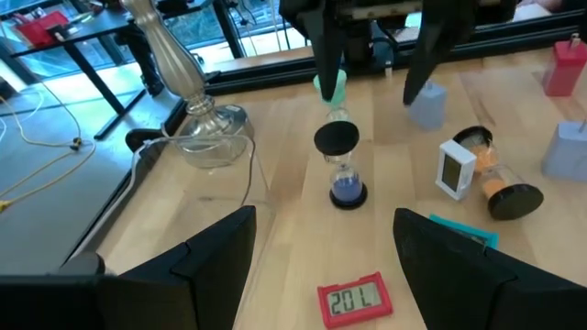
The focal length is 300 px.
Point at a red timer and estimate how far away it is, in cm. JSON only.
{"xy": [353, 298], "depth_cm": 27.3}
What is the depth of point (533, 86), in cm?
42.6
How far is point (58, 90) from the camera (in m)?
3.673
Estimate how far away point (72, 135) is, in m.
2.691
